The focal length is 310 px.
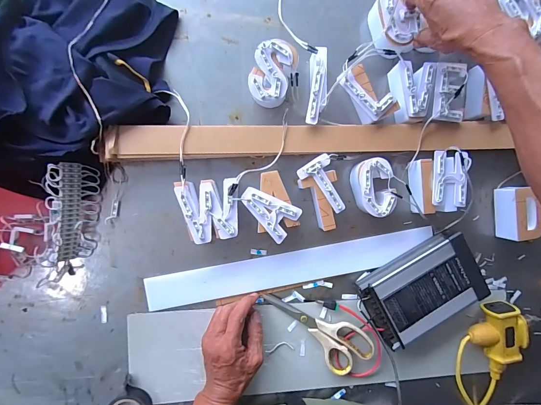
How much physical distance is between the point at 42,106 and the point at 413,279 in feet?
1.82

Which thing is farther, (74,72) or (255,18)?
(255,18)

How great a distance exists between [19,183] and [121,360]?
284 millimetres

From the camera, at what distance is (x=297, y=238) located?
18.94 inches

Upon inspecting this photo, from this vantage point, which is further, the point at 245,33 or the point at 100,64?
the point at 245,33

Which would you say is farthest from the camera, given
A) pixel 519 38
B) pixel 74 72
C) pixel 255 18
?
pixel 255 18

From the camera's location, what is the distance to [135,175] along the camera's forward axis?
473 millimetres

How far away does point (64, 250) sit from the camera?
0.45 m

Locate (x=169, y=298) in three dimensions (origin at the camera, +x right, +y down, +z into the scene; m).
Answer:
(-0.148, 0.142, 0.470)

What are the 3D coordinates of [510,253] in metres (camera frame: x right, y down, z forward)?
(0.416, 0.089, 0.499)

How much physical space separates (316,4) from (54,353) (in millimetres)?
649

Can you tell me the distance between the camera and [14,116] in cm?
39.7

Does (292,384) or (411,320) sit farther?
(292,384)

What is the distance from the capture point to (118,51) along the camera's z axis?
435mm

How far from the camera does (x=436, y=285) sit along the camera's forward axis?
0.44 metres

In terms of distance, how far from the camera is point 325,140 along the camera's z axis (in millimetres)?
454

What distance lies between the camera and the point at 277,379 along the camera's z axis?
0.49 meters

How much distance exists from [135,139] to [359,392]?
1.718 feet

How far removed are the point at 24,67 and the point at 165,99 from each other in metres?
0.17

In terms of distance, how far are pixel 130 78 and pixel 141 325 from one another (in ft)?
1.16

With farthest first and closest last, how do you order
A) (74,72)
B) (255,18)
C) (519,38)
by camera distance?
(255,18)
(74,72)
(519,38)

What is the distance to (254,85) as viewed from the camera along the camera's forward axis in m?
0.43

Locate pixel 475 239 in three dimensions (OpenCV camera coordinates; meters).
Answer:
(0.351, 0.062, 0.496)
